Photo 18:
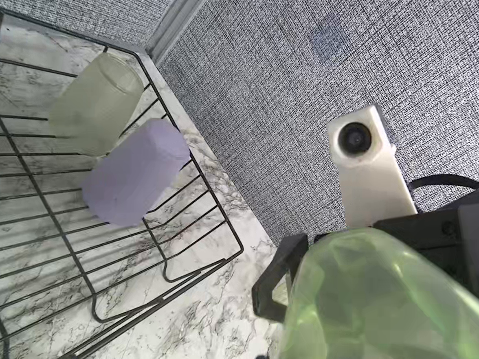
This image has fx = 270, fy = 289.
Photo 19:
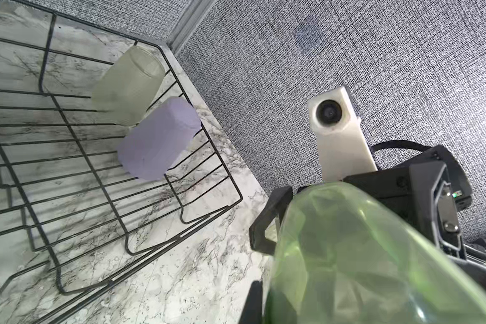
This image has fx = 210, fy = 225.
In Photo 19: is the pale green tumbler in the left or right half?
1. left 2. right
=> 1
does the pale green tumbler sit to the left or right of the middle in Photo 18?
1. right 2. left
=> 2
